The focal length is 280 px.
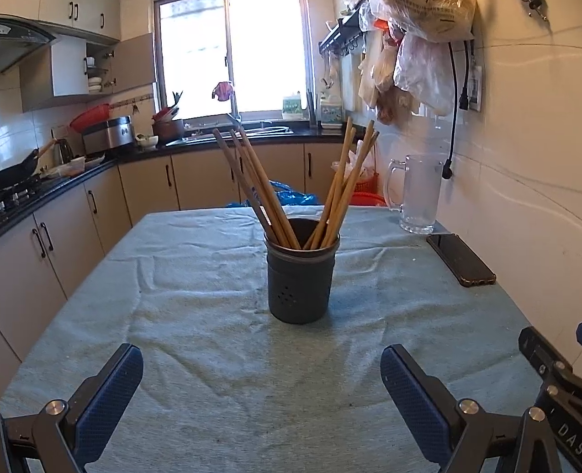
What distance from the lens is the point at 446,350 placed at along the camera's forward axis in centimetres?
27.1

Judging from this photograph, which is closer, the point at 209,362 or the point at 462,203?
the point at 209,362

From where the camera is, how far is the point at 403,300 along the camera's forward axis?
0.356 metres

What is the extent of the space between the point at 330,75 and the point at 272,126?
548 mm

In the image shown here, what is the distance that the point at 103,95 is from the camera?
1.584 metres

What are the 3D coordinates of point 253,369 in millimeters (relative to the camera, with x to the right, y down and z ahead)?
(-36, 132, 257)

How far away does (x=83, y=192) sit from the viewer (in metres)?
1.087

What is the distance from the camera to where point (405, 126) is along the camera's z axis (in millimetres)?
959

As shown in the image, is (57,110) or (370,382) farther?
(57,110)

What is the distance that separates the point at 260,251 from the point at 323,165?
3.771 feet

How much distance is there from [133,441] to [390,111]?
122.6cm

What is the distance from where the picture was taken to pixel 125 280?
387mm

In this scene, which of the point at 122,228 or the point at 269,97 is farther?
the point at 269,97

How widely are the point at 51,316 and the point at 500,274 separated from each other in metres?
1.502

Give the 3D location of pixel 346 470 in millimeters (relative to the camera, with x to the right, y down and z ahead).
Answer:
(50, 178, 160)

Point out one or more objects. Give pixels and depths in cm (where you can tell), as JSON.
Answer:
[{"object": "chopsticks", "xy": [265, 188], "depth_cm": 31.0}, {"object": "desk", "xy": [197, 307], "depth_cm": 33.9}, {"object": "dark holder", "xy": [302, 275], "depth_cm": 28.5}, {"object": "kitchen cabinets", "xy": [13, 252]}]

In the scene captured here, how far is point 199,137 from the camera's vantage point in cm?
175.7

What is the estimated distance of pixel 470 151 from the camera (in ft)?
1.971
